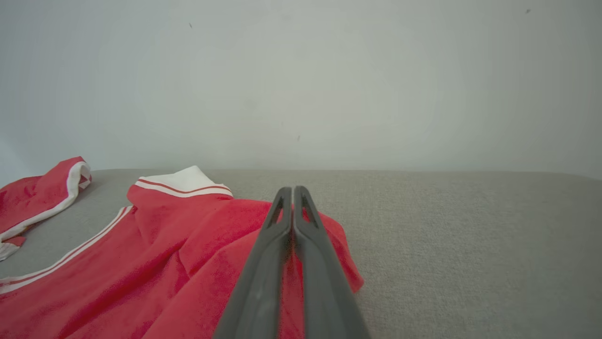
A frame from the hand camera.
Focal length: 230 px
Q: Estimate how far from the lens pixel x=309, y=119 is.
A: 476 millimeters
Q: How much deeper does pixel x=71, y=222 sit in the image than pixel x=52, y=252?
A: 52 millimeters
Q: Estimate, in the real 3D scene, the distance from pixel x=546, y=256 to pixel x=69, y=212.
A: 619 millimeters
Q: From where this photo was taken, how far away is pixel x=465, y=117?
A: 404 millimeters
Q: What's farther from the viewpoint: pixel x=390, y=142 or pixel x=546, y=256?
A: pixel x=390, y=142
